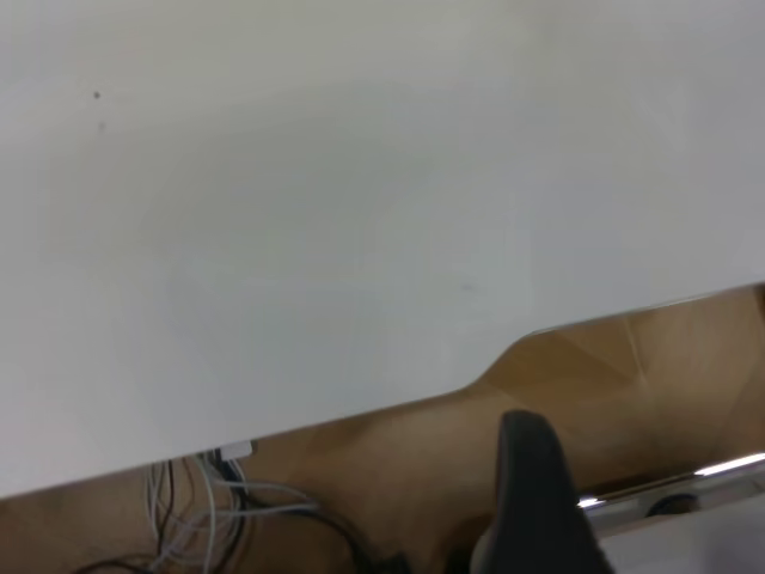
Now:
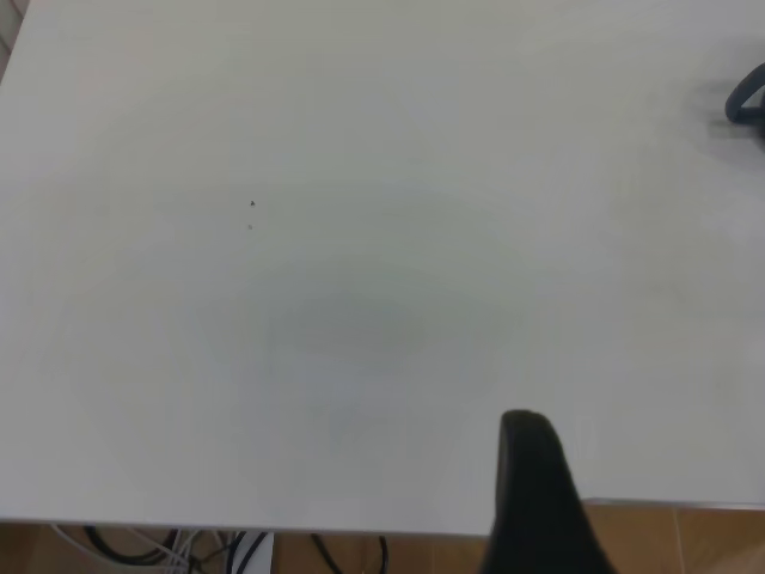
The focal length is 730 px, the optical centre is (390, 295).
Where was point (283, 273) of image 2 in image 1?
[157, 174]
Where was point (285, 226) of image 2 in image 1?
[142, 118]
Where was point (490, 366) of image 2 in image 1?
[406, 226]
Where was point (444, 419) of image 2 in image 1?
[370, 293]
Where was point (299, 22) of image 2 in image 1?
out of view
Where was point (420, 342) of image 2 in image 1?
[327, 218]
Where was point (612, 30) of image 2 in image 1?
out of view
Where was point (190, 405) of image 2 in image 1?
[99, 346]
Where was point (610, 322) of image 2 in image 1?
[520, 147]
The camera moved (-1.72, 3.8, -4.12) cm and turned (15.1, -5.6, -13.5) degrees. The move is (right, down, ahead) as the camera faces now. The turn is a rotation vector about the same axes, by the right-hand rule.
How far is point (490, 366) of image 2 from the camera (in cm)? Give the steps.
Match in image 1: (406, 226)
Lens distortion: small
With the camera's turn undone = (406, 226) rotated by (-15.1, 5.6, 13.5) degrees = (471, 433)
Shift in y = 433 - 366 = 67 px
Pixels from centre = 433 - 295 = 138 px
Depth = (focal length * move down - pixels from centre * move ahead) / shift = (730 * 3.8 - 138 * (-4.12)) / 67 = (2774 - (-568.56)) / 67 = 3342.56 / 67 = 49.9 cm
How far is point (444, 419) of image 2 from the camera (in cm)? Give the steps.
Match in image 1: (370, 293)
Lens distortion: small
With the camera's turn undone = (370, 293) rotated by (-15.1, 5.6, 13.5) degrees = (420, 492)
Shift in y = 492 - 419 = 73 px
Pixels from centre = 492 - 295 = 197 px
Depth = (focal length * move down - pixels from centre * move ahead) / shift = (730 * 3.8 - 197 * (-4.12)) / 73 = (2774 - (-811.64)) / 73 = 3585.64 / 73 = 49.1 cm
